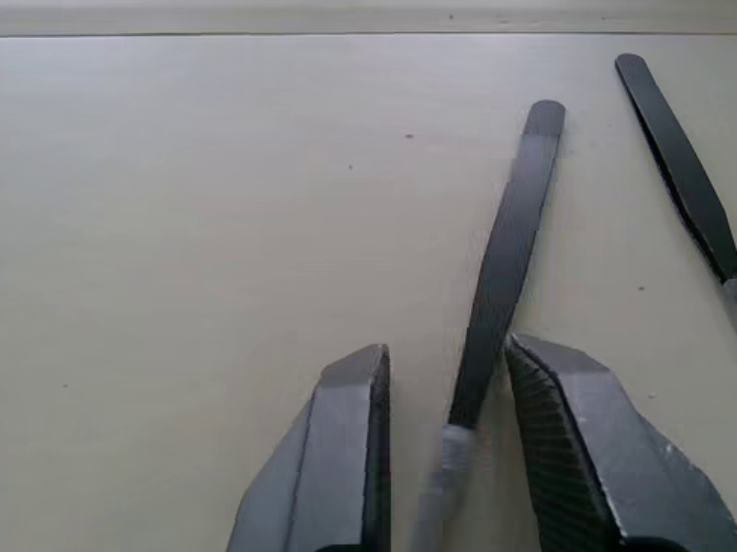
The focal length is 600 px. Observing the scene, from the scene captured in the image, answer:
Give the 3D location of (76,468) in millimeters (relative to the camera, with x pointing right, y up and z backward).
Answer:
(-47, -31, -95)

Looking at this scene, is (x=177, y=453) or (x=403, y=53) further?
(x=403, y=53)

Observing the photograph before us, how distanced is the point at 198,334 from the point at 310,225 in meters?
0.031

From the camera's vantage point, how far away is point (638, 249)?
11.8cm

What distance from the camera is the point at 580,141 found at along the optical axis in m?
0.137

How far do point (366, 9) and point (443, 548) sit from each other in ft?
0.470

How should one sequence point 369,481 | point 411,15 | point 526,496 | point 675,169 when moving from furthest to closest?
1. point 411,15
2. point 675,169
3. point 526,496
4. point 369,481

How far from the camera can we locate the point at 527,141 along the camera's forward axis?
134mm

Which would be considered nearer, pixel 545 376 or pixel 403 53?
pixel 545 376

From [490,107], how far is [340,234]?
0.172ft

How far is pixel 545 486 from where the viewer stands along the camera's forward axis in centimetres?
7.4

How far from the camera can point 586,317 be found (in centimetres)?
10.8

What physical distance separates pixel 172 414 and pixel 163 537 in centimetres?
2.0

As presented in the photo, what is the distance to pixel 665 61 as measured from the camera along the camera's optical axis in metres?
0.153

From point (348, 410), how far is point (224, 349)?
0.042 metres

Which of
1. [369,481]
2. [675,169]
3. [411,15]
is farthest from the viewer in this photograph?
[411,15]

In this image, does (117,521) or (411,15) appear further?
(411,15)

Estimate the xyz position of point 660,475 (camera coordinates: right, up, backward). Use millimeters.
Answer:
(31, -21, -60)

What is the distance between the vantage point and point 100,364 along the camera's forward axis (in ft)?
0.349

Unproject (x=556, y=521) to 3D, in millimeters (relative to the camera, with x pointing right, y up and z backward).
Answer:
(23, -30, -70)

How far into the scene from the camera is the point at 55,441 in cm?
9.8

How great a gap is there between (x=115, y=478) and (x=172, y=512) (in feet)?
0.037

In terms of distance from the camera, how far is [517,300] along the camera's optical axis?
0.359ft
